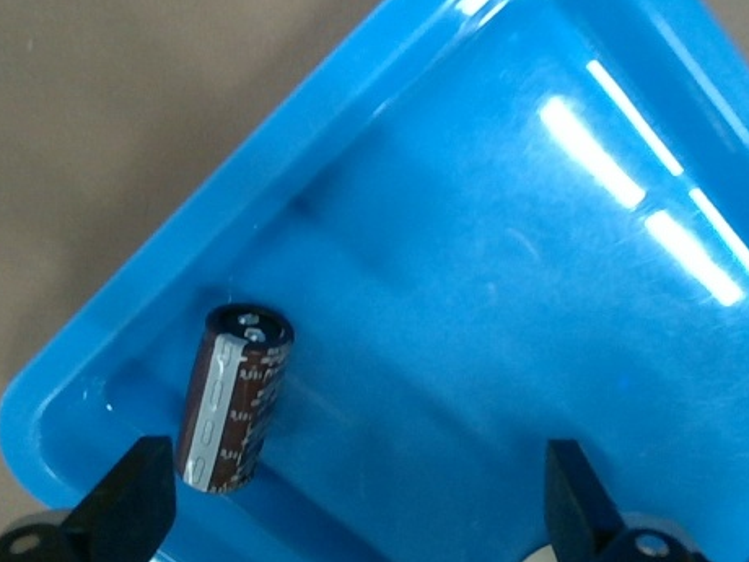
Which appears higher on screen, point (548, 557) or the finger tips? The finger tips.
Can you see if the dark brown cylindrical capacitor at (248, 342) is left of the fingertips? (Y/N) Y.
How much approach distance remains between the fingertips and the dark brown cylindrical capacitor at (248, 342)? Roughly 4.0 cm.
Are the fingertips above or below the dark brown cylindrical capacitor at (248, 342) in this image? Below.
